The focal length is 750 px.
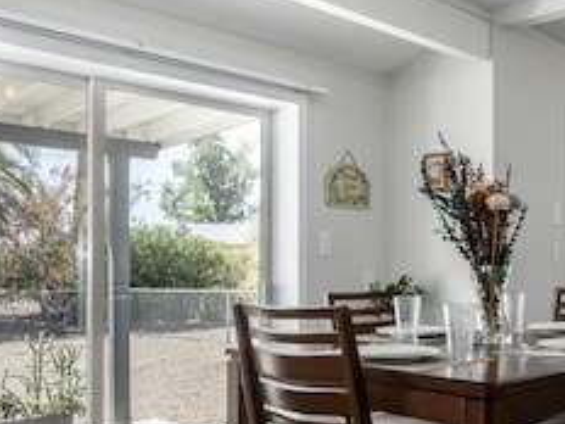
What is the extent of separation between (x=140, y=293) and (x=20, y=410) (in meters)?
0.62

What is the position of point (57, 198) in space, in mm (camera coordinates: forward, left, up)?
(3116, 846, 44)

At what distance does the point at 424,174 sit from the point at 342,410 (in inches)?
72.6

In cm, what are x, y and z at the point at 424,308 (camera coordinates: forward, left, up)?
(369, -72, -48)

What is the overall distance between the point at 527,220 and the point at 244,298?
1424 millimetres

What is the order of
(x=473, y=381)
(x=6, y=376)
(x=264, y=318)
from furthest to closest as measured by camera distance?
1. (x=6, y=376)
2. (x=264, y=318)
3. (x=473, y=381)

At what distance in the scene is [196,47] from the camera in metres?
3.31

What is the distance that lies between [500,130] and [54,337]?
84.1 inches

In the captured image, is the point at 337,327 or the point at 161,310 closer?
the point at 337,327

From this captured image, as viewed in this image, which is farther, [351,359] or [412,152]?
[412,152]

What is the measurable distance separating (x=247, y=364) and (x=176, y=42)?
1751 mm

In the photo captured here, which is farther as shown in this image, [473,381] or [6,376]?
[6,376]

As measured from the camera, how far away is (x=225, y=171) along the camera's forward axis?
358 cm

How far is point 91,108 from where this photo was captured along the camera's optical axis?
3.21 meters

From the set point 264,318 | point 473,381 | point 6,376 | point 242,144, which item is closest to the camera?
point 473,381

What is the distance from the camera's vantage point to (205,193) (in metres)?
3.51

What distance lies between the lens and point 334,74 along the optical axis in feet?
12.4

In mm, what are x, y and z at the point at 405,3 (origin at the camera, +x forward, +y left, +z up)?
(3191, -532, 878)

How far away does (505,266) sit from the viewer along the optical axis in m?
2.28

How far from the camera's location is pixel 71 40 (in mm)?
2958

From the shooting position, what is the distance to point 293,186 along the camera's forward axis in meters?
3.61

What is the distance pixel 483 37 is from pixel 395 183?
869 mm

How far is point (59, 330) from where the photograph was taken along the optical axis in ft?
10.2
